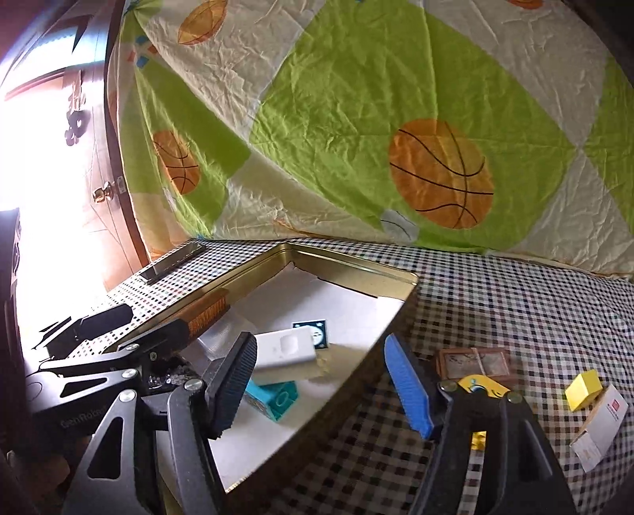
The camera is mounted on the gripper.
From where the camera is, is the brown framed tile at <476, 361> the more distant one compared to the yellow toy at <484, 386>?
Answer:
yes
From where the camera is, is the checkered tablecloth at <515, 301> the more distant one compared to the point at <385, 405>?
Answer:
yes
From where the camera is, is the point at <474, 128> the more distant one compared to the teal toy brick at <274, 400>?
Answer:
yes
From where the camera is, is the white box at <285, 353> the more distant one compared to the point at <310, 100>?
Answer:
no
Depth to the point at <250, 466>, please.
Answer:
12.2 cm
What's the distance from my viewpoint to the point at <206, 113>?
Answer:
36.4 cm
